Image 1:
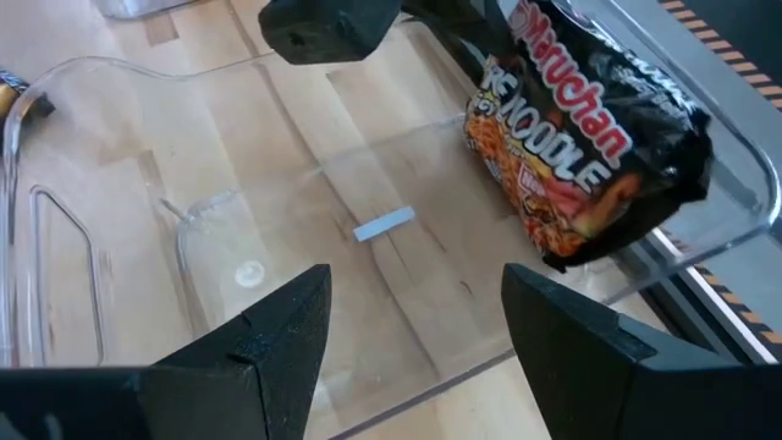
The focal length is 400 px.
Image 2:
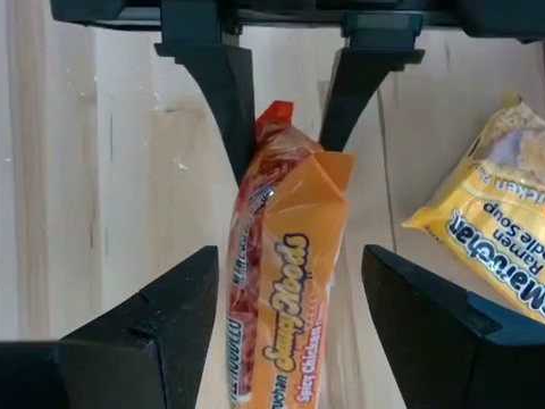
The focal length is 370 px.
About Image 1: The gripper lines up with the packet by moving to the right.
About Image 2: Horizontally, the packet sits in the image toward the right.
